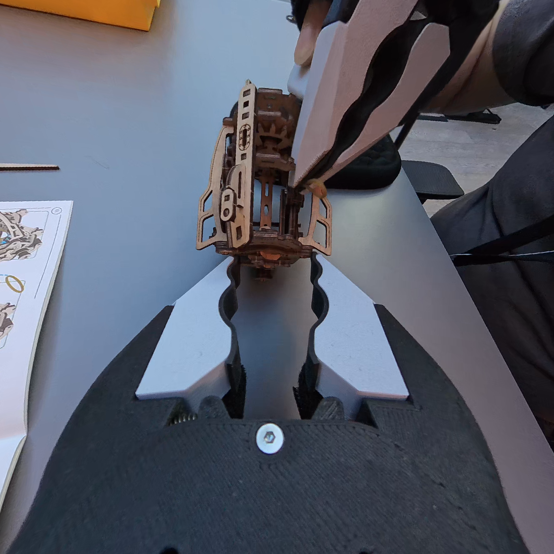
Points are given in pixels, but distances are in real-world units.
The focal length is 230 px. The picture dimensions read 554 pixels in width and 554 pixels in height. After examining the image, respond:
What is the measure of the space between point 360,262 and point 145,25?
0.400 m

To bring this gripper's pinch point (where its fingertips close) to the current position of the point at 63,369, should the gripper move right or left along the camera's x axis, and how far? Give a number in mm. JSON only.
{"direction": "left", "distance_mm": 118}

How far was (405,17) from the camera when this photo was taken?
9.8 centimetres

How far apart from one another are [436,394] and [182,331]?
3.12 inches

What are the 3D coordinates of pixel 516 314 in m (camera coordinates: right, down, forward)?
(0.241, 0.037, 0.234)

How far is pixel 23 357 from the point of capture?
12.3cm

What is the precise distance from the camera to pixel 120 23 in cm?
29.1

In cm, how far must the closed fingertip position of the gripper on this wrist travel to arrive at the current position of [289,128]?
7.2

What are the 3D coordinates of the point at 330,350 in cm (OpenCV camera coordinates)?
(1.7, 2.3, 7.5)

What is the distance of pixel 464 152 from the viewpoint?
1755mm

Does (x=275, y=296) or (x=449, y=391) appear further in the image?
(x=275, y=296)

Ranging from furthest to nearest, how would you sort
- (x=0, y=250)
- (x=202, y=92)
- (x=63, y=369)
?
1. (x=202, y=92)
2. (x=0, y=250)
3. (x=63, y=369)

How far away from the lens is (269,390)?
14.3cm

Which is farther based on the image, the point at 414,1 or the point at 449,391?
the point at 414,1

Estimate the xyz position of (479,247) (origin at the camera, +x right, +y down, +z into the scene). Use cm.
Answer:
(21.2, -3.1, 24.3)

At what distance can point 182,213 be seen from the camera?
7.45 inches

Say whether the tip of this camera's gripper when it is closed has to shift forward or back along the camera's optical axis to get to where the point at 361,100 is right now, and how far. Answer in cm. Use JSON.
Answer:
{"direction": "back", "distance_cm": 3.2}

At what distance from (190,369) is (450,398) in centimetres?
7.2

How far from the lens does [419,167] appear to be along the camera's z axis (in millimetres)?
493

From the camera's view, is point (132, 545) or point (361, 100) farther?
point (361, 100)

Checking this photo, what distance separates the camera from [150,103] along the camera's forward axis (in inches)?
9.53

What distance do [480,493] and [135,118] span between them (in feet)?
1.061

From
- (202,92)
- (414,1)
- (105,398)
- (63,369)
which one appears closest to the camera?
(105,398)

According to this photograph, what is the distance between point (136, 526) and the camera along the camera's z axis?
1.55 inches

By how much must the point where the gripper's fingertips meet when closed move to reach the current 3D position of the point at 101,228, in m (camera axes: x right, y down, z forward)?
(-0.128, -0.022, 0.018)

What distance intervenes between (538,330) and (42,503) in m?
0.344

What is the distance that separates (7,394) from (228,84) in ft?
1.136
